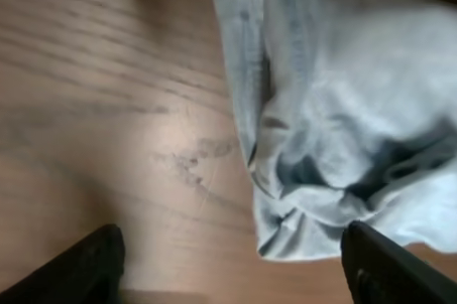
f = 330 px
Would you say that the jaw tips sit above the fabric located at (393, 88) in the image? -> no
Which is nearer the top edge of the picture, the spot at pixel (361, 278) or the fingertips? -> the fingertips
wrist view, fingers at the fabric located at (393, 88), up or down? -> up
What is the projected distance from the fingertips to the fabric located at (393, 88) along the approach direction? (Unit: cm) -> 8.4 cm
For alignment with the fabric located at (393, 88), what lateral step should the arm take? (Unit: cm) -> right 8.1 cm
